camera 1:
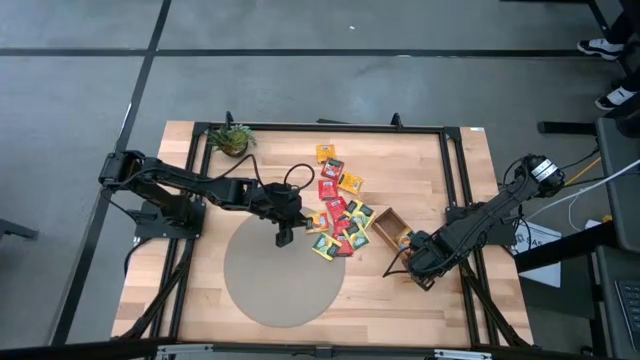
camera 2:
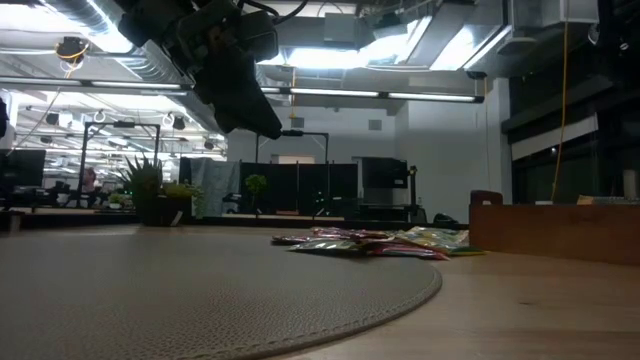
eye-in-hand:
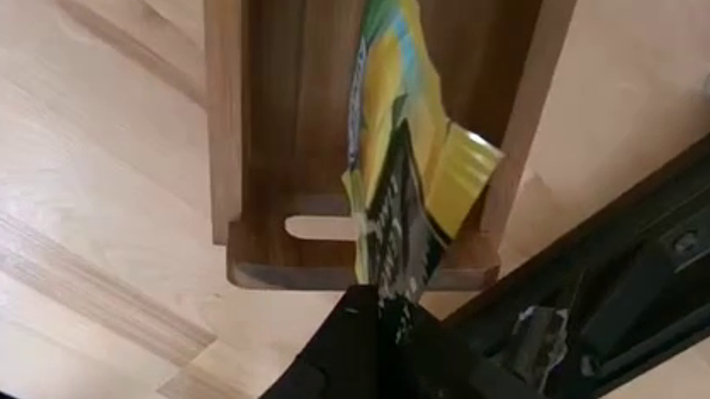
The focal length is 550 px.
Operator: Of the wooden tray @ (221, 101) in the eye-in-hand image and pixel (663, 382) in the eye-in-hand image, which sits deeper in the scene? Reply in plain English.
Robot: It's pixel (663, 382) in the eye-in-hand image.
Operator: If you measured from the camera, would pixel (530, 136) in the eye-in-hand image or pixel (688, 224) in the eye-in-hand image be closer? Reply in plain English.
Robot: Pixel (530, 136) in the eye-in-hand image, by the look of it.
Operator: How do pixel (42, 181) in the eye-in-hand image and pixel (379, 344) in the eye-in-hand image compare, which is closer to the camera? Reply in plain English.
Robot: pixel (379, 344) in the eye-in-hand image
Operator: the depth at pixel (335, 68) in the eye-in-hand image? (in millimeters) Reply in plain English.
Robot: Around 170 millimetres.
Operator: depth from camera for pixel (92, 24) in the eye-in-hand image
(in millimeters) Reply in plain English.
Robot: It's 159 millimetres away.
